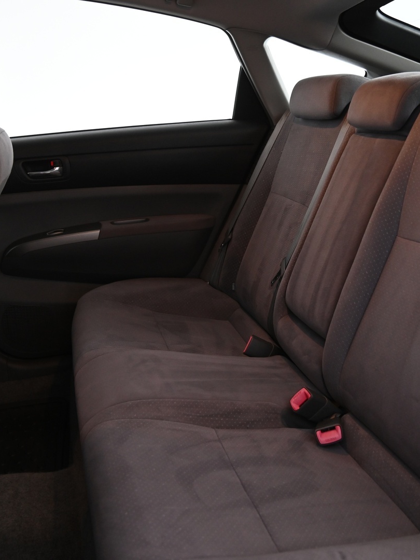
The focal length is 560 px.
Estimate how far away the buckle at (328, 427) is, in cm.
100.5
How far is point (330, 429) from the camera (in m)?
0.99
